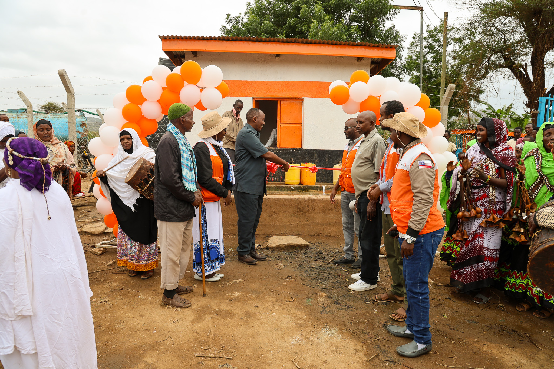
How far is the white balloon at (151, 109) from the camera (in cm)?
496.5
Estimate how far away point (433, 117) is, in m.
4.44
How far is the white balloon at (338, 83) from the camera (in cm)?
484.4
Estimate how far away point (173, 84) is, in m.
4.95
